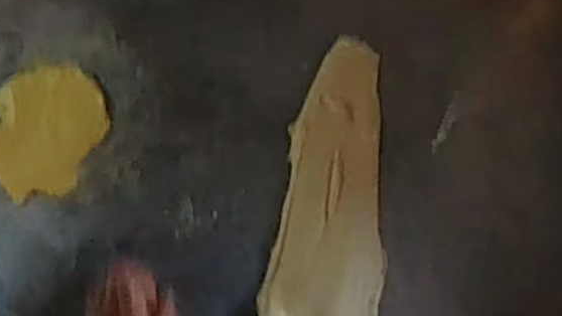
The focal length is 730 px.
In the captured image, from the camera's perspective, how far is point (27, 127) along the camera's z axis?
0.63 meters

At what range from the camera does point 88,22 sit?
2.132ft

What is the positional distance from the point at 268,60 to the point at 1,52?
24.0cm

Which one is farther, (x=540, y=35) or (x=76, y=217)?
(x=540, y=35)

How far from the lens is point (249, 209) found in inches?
25.00

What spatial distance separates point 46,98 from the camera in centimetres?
63.0

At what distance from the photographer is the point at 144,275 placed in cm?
56.8

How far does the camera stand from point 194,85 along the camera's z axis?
0.65 meters

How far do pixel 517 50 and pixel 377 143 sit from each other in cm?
17.0

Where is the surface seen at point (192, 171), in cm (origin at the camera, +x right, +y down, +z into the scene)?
(-7.8, 1.2, 63.5)

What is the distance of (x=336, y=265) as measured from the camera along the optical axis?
0.61 metres

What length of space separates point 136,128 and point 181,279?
13.8 cm

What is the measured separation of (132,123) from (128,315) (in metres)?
0.18

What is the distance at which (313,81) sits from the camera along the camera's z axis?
2.132ft

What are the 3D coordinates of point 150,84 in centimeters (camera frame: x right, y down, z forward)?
(-11.6, -6.6, 64.2)

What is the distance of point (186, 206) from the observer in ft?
2.06

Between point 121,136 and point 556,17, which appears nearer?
point 121,136

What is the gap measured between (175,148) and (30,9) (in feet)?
0.61

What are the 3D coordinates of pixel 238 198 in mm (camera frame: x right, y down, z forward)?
(-38, 36, 636)

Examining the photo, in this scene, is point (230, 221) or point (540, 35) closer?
point (230, 221)

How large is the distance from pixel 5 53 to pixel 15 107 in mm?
51
